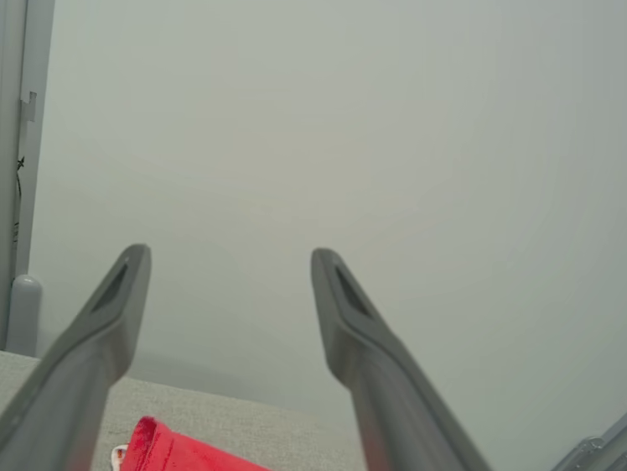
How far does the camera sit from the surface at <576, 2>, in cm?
48.2 cm
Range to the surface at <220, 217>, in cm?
52.6 cm
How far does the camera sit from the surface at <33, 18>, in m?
0.391 m
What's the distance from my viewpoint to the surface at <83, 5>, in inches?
15.5 in
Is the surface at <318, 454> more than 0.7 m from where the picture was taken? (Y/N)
N
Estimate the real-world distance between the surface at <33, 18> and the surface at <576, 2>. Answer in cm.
58.6 cm
